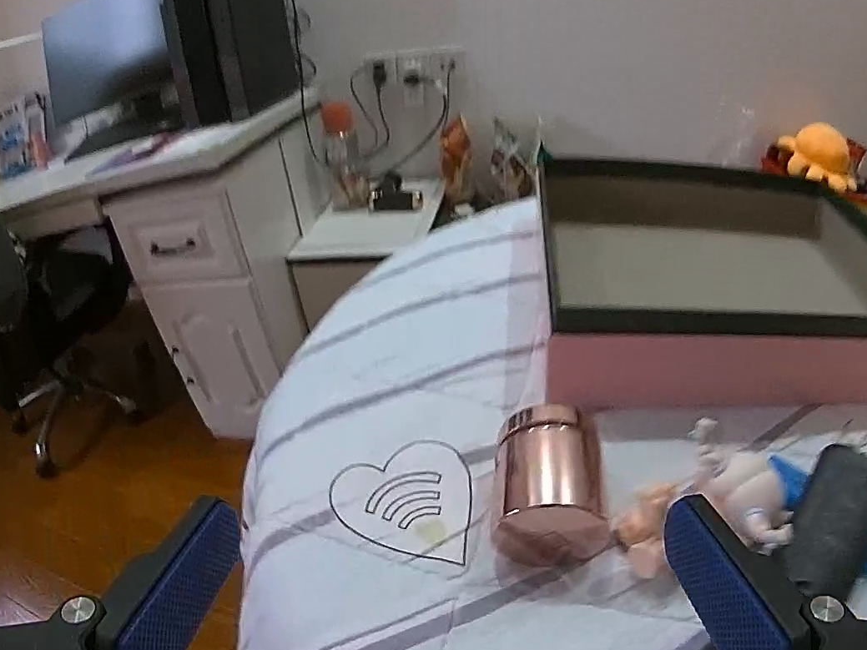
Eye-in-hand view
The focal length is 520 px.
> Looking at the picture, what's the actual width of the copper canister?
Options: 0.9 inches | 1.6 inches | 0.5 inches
1.6 inches
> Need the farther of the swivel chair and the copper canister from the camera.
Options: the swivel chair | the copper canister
the swivel chair
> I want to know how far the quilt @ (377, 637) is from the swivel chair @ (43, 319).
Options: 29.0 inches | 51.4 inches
51.4 inches
